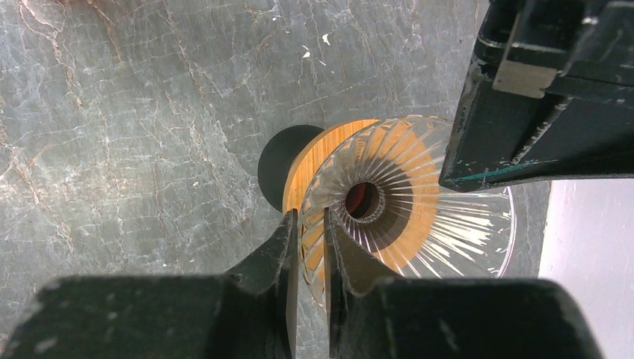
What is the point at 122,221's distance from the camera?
277 mm

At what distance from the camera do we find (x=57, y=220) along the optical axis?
10.23 inches

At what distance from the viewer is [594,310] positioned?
1.449 feet

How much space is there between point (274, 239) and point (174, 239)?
0.736 ft

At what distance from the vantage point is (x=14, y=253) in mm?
254

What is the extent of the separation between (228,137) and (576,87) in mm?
263

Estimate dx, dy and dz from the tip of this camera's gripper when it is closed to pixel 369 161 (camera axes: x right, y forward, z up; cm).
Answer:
(3.2, 3.4, 2.8)

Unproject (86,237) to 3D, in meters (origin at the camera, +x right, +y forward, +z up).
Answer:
(-0.193, 0.269, -0.048)

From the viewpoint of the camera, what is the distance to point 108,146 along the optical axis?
0.263 meters

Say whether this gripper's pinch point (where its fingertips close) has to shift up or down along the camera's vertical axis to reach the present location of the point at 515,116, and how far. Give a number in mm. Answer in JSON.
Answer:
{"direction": "up", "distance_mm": 37}

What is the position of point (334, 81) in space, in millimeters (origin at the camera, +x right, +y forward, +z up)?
(19, 321, 98)

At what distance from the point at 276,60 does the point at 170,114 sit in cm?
10.6

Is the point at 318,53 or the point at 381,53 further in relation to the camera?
the point at 381,53

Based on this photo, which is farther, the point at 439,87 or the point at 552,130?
the point at 439,87

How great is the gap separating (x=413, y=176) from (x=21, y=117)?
287mm

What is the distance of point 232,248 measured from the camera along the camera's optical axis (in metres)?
0.314

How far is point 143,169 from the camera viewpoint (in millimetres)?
275

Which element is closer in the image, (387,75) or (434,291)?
(434,291)

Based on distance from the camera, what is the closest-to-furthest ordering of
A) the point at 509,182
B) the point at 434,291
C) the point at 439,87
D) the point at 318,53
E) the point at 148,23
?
the point at 434,291, the point at 509,182, the point at 148,23, the point at 318,53, the point at 439,87

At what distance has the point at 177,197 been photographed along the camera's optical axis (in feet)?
0.948

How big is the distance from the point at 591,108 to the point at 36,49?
12.90 inches

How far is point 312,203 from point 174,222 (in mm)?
177

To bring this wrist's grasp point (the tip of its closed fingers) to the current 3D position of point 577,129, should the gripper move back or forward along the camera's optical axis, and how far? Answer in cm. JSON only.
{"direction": "back", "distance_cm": 5.5}

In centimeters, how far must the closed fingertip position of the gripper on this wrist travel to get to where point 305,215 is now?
1.9

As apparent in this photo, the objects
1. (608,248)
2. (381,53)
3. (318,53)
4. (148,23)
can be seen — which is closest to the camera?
(148,23)

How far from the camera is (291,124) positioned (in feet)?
1.028

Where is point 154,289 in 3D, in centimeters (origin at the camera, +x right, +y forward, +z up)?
(-1.6, 3.3, -1.1)
